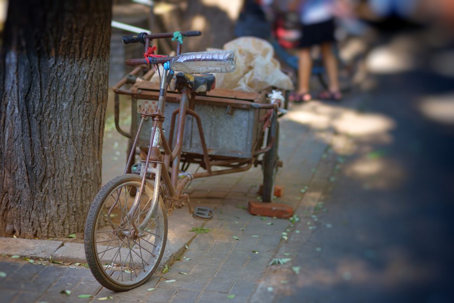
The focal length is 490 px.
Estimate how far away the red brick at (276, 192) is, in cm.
500.4
